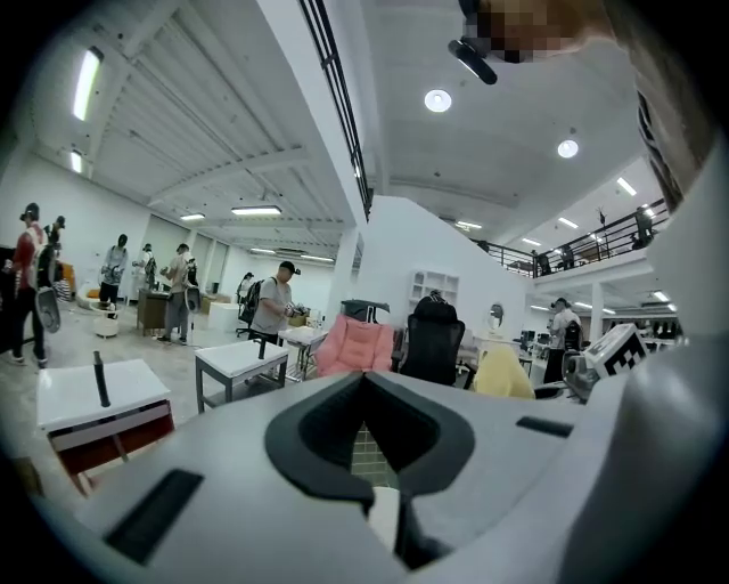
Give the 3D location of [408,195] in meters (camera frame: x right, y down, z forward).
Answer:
(1.943, -3.963, 6.709)

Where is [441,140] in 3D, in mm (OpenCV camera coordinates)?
(2315, -4350, 3878)

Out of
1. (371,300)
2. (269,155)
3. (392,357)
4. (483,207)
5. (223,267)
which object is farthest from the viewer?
(483,207)

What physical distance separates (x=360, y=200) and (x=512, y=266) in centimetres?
612.6

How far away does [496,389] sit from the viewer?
0.523 feet

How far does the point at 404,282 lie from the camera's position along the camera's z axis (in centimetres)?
360.8

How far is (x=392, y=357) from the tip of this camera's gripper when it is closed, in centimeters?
114.3

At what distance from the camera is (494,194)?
17.490ft

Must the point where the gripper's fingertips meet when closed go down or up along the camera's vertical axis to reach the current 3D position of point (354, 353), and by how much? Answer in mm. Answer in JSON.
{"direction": "down", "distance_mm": 612}

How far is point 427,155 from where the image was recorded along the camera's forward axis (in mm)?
4633

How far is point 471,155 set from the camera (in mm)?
4045

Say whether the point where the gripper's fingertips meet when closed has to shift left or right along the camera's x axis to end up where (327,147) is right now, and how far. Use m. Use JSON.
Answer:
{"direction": "left", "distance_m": 0.344}

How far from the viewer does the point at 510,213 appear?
18.853ft

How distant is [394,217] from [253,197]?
10.201 ft

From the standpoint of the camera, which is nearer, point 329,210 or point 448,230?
point 329,210

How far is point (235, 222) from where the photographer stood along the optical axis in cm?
390.3

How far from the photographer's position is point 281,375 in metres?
1.438

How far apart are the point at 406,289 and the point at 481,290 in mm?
1740

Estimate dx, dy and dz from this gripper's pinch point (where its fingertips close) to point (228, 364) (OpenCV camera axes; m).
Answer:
(-0.875, 0.441, 0.774)

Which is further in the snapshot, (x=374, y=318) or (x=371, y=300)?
(x=371, y=300)

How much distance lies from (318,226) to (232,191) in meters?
1.875

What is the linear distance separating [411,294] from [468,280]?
1.380m

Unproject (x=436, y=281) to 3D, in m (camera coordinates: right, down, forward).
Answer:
(1.557, -0.143, 3.446)

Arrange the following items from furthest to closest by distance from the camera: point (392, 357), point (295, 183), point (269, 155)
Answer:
1. point (295, 183)
2. point (269, 155)
3. point (392, 357)

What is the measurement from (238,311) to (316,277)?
113.99 inches

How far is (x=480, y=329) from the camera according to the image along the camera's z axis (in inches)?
128.39

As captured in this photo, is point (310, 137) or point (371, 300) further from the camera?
point (371, 300)
